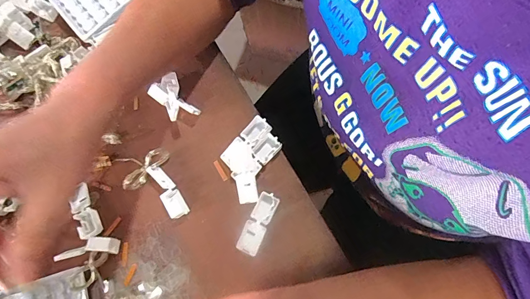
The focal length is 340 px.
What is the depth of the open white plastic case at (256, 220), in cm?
30.6
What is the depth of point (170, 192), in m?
0.317
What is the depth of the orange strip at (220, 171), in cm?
33.1
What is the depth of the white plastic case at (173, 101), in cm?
33.8
